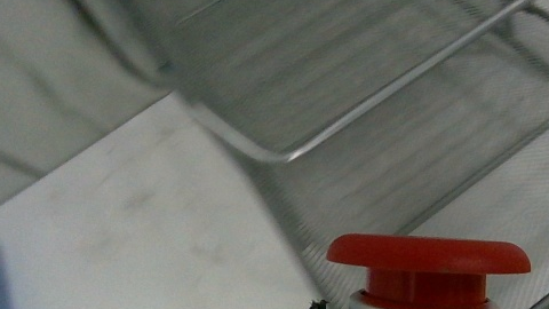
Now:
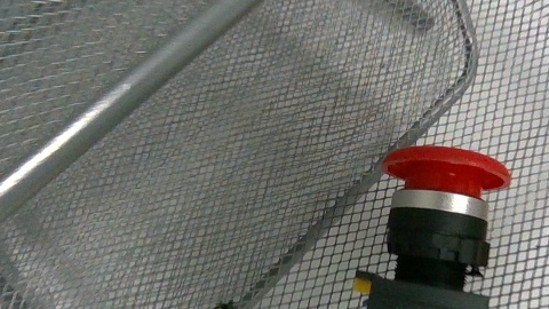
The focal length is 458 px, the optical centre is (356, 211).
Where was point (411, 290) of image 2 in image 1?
moved
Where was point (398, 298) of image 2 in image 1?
moved
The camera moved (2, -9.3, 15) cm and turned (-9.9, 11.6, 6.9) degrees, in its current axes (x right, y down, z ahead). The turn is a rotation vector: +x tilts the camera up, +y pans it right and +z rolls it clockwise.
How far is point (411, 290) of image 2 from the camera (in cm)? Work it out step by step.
Same point in image 1: it moved, so can't triangulate
Estimated depth ≈ 11.8 cm
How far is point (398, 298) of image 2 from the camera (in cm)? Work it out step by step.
Same point in image 1: it moved, so can't triangulate
Estimated depth ≈ 11.8 cm
